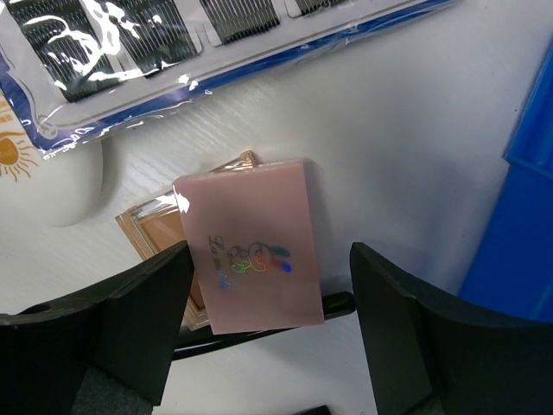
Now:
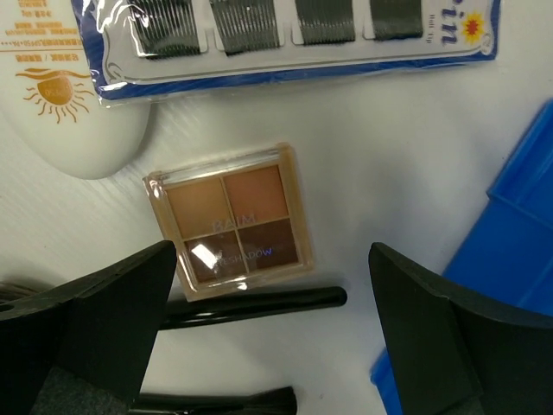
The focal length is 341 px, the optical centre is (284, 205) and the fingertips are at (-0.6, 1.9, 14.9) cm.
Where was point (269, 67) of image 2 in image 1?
[192, 78]
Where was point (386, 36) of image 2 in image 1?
[314, 7]
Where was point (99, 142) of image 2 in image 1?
[58, 190]
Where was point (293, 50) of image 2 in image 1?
[214, 53]
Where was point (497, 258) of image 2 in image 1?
[524, 239]
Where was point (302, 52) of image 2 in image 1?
[225, 52]
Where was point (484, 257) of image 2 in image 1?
[511, 238]
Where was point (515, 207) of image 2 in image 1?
[537, 171]
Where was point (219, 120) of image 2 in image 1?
[175, 142]
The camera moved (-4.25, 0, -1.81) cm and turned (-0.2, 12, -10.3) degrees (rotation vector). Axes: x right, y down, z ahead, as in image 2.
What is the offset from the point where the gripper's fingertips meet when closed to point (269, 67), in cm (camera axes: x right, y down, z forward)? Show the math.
Match in image 1: (192, 78)
Lens distortion: small
With the camera's turn undone = (192, 78) rotated by (0.2, -12, 10.3) degrees = (137, 45)
Disparity in x = 137 - 269 = -132 px
Pixels from centre = 137 - 284 = -147 px
Depth = (focal length * move right - pixels from centre * move ahead) / disparity = (341 * (-4.25) - (-147) * (-1.81)) / (-132) = (-1449.25 - 266.07) / (-132) = -1715.32 / (-132) = 13.0 cm
Right of the camera = (x - centre x) * depth / focal length = (269 - 284) * 13.0 / 341 = -0.6 cm
Down from the camera = (y - centre y) * depth / focal length = (67 - 205) * 13.0 / 341 = -5.3 cm
From the fingertips = (right, down, depth) - fingertips = (-0.6, -5.3, 13.0) - (-0.6, 1.9, 14.9) = (0.0, -7.2, -1.9) cm
Is that point where the fingertips would close? no
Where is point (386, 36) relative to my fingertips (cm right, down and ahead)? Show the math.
Match in image 1: (314, 7)
Lens distortion: small
With the camera's turn undone = (314, 7) rotated by (0.2, -12, 10.3) degrees = (278, 9)
Disparity in x = 278 - 386 = -108 px
Pixels from centre = 278 - 284 = -6 px
Depth = (focal length * move right - pixels from centre * move ahead) / disparity = (341 * (-4.25) - (-6) * (-1.81)) / (-108) = (-1449.25 - 10.86) / (-108) = -1460.11 / (-108) = 13.5 cm
Right of the camera = (x - centre x) * depth / focal length = (386 - 284) * 13.5 / 341 = 4.0 cm
Down from the camera = (y - centre y) * depth / focal length = (36 - 205) * 13.5 / 341 = -6.7 cm
From the fingertips = (right, down, depth) - fingertips = (4.0, -6.7, 13.5) - (-0.6, 1.9, 14.9) = (4.6, -8.6, -1.4) cm
Is that point where the fingertips would close? no
